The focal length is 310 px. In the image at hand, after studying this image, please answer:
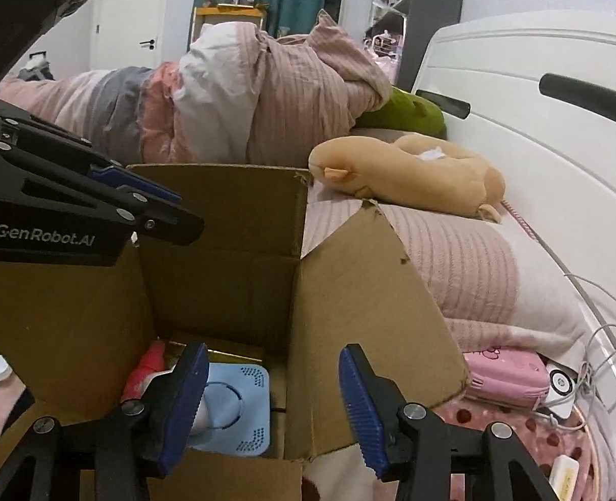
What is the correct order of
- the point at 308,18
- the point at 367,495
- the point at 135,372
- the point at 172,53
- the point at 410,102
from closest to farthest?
the point at 367,495
the point at 135,372
the point at 410,102
the point at 308,18
the point at 172,53

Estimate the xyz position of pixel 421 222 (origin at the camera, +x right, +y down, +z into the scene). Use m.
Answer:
(0.139, -0.036, 0.364)

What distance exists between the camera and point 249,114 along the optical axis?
560 mm

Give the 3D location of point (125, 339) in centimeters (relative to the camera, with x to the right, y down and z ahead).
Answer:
(-13.9, 6.8, 20.5)

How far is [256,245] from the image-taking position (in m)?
0.227

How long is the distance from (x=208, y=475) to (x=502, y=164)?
756mm

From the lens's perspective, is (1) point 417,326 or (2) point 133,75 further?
(2) point 133,75

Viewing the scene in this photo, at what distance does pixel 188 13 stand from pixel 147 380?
338.7 cm

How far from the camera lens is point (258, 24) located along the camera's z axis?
88.12 inches

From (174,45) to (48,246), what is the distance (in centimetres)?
341.7

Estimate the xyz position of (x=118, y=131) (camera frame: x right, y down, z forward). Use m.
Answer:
(-0.405, -0.271, 0.559)

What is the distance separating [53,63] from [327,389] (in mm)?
3552

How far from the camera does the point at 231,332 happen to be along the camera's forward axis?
269 mm

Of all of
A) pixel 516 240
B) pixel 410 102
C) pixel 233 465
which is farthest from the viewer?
pixel 410 102

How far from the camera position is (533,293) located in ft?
0.946

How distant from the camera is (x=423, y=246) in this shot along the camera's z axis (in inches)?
12.56

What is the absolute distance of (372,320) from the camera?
0.139 meters

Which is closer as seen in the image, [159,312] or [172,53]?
[159,312]

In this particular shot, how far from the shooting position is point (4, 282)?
0.289 feet

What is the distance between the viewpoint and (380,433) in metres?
0.070

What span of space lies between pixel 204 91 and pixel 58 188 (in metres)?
0.556

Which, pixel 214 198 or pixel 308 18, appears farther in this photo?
pixel 308 18

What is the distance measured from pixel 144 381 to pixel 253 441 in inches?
3.75
